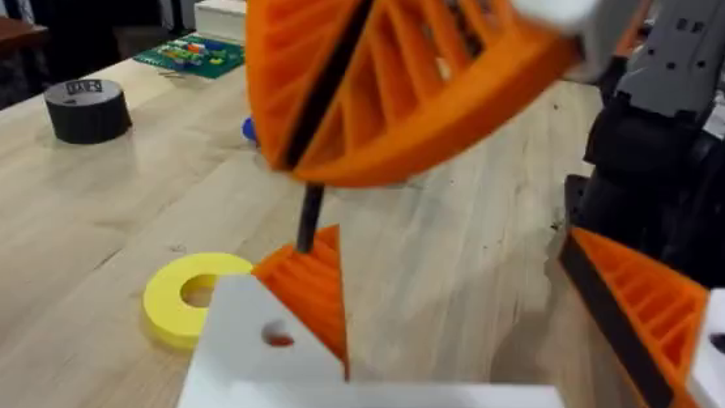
How far back from the lens is the spot at pixel (532,71), in m? Leave out the unit.
=> 0.099
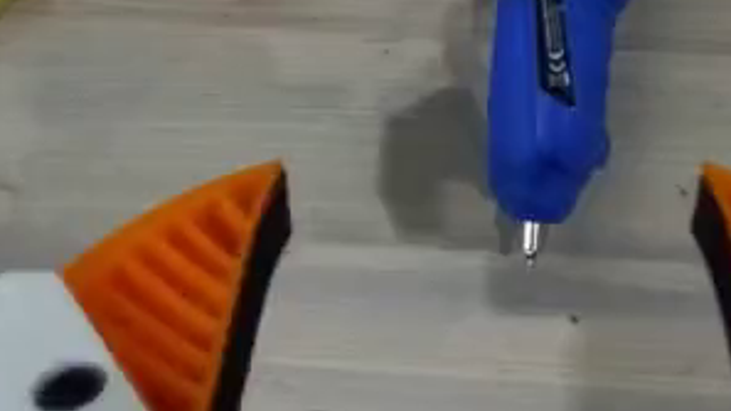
How far back from the lens is the spot at pixel (589,166), in m? Leave out the unit.
=> 0.335
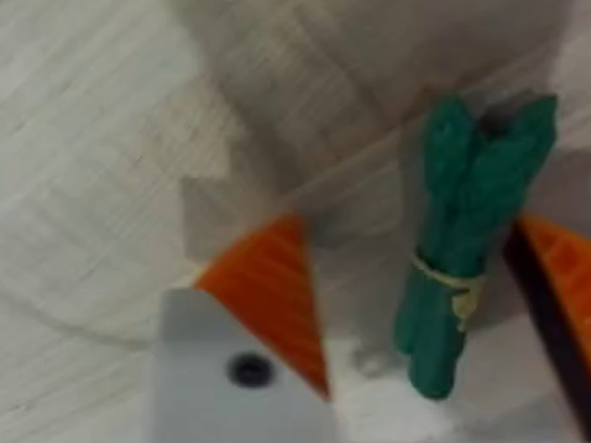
How far back from the lens is the spot at pixel (100,432), in m? Leave out the unit.
=> 0.237
